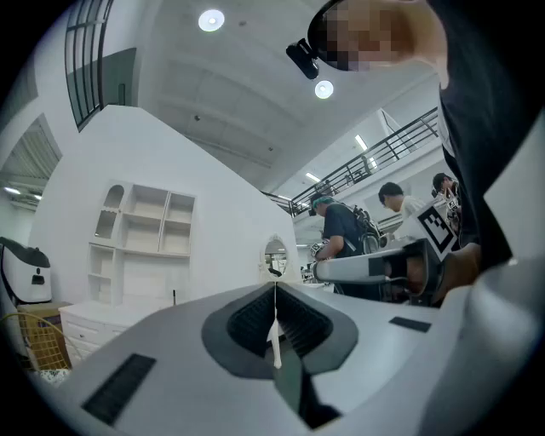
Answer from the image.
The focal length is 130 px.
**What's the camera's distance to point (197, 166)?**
The camera is 163.9 centimetres from point (197, 166).

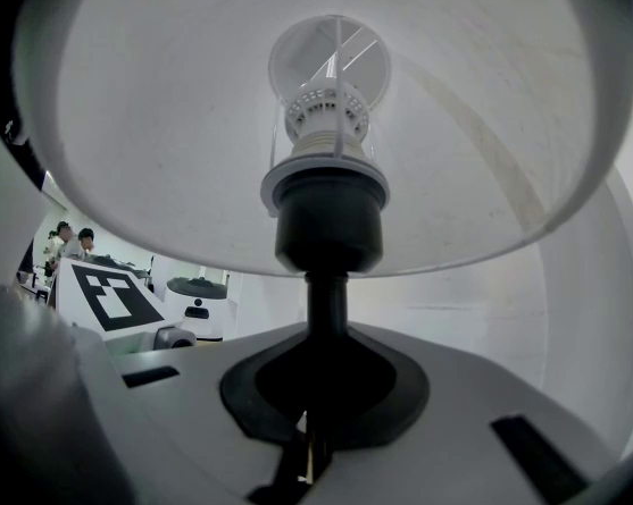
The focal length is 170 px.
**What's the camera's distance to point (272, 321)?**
The camera is 57.3 centimetres from point (272, 321).

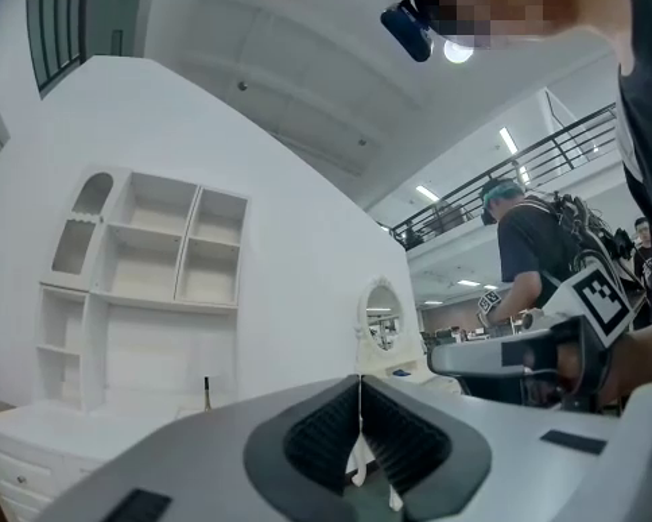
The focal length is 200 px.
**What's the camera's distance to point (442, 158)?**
The camera is 464.6 centimetres from point (442, 158).

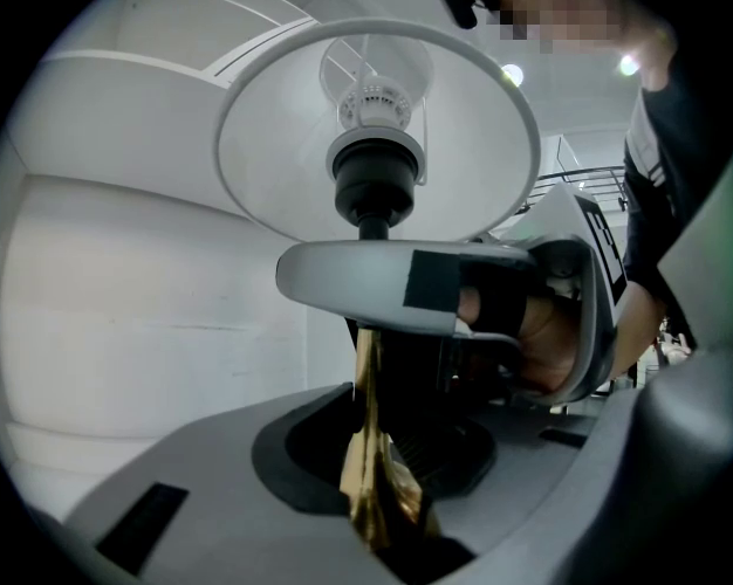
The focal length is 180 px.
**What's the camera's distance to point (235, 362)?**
The camera is 28.3 centimetres from point (235, 362).

